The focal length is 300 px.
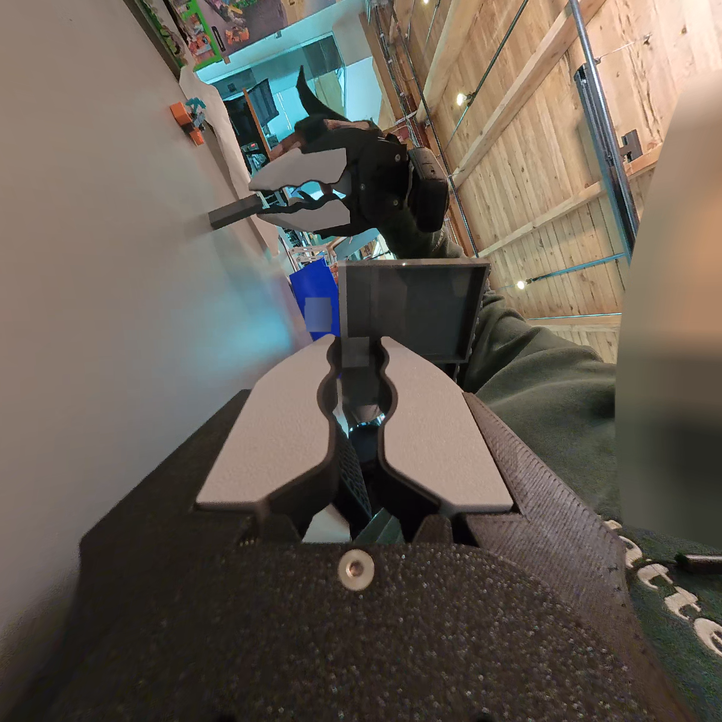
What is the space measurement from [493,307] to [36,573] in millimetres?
498

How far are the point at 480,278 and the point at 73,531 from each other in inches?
5.90

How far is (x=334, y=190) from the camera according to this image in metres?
0.331

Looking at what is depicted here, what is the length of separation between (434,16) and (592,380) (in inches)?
233.37

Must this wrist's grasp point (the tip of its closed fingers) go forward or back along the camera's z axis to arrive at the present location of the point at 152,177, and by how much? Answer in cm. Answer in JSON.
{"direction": "forward", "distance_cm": 5.0}

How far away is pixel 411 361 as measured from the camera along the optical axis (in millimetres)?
109

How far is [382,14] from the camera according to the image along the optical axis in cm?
477.0

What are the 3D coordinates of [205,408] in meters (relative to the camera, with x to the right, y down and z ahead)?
(-0.076, 0.023, 0.147)

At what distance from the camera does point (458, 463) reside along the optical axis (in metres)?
0.072

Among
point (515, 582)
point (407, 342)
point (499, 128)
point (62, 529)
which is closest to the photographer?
point (515, 582)

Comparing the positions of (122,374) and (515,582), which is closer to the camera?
(515,582)

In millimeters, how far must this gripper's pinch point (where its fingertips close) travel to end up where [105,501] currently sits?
103

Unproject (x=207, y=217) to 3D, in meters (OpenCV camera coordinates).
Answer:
(-0.137, -0.128, 0.270)

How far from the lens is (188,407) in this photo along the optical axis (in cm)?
13.4

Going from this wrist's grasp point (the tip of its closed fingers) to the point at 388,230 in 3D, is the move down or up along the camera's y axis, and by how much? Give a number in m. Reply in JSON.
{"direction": "up", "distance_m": 0.149}

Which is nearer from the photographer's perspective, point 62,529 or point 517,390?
point 62,529

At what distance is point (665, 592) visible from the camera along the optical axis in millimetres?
177

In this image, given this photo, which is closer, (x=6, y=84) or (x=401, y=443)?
(x=401, y=443)

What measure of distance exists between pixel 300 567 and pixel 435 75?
570.3 cm

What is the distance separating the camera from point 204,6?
0.390 m

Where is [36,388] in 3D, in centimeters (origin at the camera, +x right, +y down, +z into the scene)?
(-8.2, 0.7, 7.6)

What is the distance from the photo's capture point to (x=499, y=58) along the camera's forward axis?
3.318 metres

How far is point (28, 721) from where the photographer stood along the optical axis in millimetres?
38

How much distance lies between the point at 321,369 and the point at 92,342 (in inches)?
2.92

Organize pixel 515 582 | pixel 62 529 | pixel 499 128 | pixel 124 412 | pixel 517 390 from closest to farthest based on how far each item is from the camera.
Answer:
pixel 515 582, pixel 62 529, pixel 124 412, pixel 517 390, pixel 499 128

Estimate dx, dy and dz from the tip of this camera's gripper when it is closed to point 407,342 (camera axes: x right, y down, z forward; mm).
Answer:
(23, 0, 1)

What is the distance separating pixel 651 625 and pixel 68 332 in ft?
1.000
